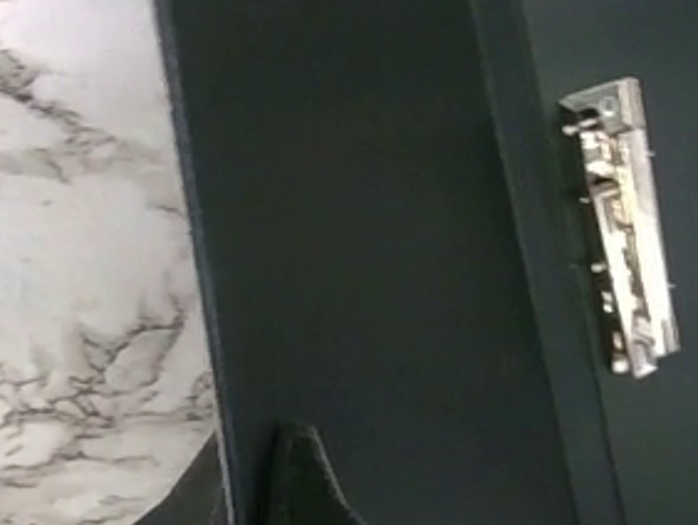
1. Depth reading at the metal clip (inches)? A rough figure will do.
13
